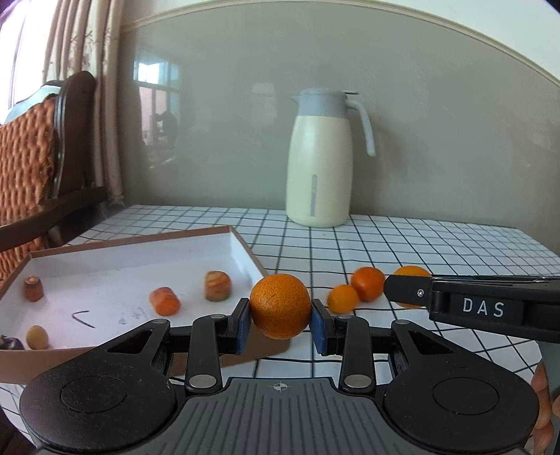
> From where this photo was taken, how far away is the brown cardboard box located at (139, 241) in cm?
32.9 centimeters.
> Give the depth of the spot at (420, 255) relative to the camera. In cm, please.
40.2 centimeters.
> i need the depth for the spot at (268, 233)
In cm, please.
47.7 centimeters.
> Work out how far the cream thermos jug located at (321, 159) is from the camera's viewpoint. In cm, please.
46.7 centimeters.
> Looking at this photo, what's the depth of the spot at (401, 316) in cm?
25.9 centimeters.
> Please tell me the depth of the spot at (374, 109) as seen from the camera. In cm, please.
55.1 centimeters.
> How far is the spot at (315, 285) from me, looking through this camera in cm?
32.2 centimeters.
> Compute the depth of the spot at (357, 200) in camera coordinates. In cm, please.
62.1 centimeters.
